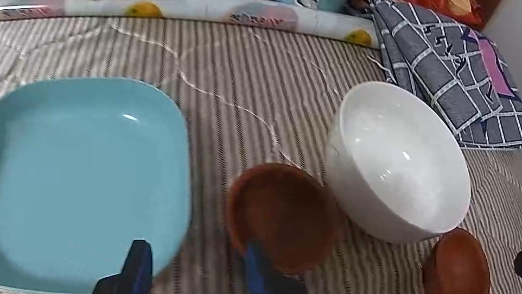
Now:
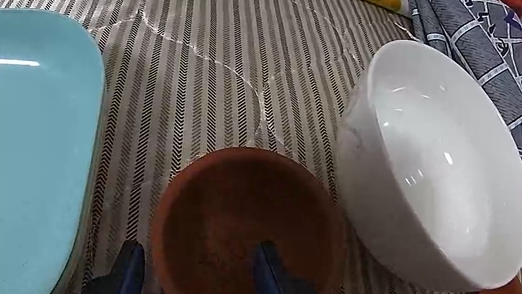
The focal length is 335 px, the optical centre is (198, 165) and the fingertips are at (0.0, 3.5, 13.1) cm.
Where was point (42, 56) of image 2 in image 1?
[128, 111]
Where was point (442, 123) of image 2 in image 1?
[403, 132]
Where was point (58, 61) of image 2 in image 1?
[141, 115]
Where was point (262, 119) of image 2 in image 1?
[274, 143]
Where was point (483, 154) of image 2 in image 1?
[434, 151]
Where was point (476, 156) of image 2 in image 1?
[429, 153]
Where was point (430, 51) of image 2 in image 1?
[387, 86]
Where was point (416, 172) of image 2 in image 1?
[385, 171]
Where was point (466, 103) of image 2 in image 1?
[417, 118]
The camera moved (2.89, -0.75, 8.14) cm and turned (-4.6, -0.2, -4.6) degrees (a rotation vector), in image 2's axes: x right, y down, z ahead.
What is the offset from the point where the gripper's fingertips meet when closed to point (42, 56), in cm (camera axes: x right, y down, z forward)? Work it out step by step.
Same point in image 1: (128, 111)
Lens distortion: too large to triangulate
Estimated depth ≈ 13.9 cm
Right of the camera ≈ -7.4 cm
Down from the camera ≈ -5.1 cm
Offset = (right, down, depth) - fingertips = (-7.4, -5.1, 13.9) - (0.0, 3.5, 13.1) = (-7.4, -8.6, 0.8) cm
Between the fingers? no
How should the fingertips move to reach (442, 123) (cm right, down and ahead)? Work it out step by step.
Same point in image 1: (403, 132)
Lens distortion: too large to triangulate
Estimated depth ≈ 15.3 cm
Right of the camera ≈ 13.9 cm
Down from the camera ≈ -2.4 cm
Offset = (right, down, depth) - fingertips = (13.9, -2.4, 15.3) - (0.0, 3.5, 13.1) = (13.9, -5.9, 2.2) cm
Between the fingers? no
